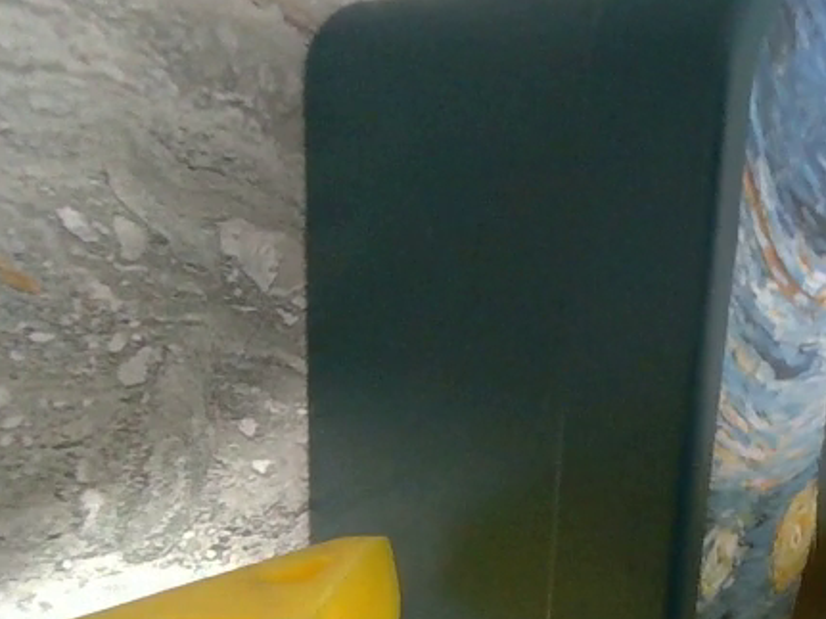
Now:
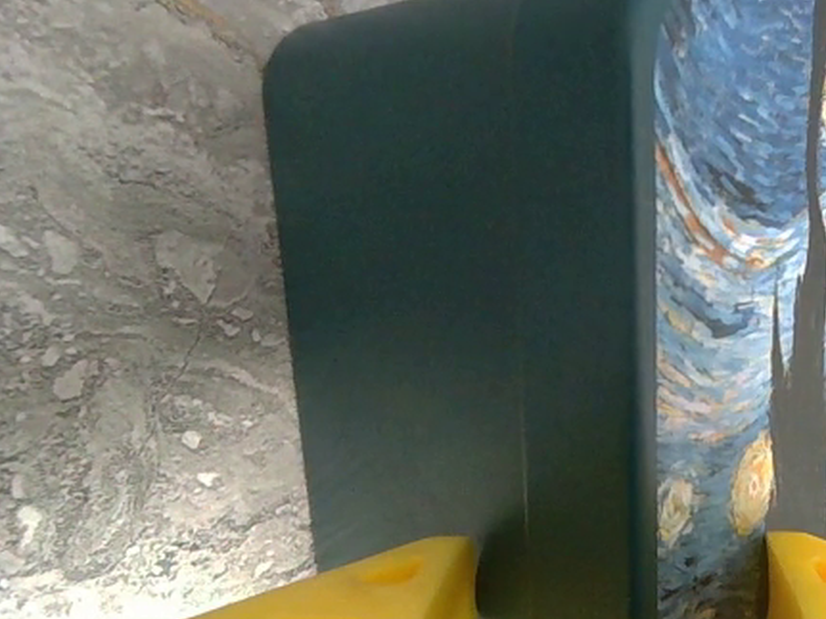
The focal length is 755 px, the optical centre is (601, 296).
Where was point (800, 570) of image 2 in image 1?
moved
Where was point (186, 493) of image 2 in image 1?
[241, 479]
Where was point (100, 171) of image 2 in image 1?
[170, 157]
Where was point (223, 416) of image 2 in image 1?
[279, 404]
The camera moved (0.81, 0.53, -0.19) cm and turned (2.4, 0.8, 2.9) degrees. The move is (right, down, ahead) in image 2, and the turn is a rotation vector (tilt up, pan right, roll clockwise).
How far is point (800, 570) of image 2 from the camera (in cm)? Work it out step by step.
In image 1: it moved, so can't triangulate
Estimated depth ~ 7.9 cm
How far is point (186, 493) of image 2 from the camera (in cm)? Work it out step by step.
In image 1: (241, 479)
Lens distortion: small
Without the rotation = (241, 479) rotated by (-2.4, -0.8, -2.9) degrees = (234, 533)
Shift in x = 234 - 186 = 48 px
Pixels from centre = 234 - 601 = -367 px
Depth = (focal length * move right - pixels from centre * move ahead) / shift = (755 * 0.81 - (-367) * (-0.19)) / 48 = (611.55 - 69.73) / 48 = 541.82 / 48 = 11.3 cm
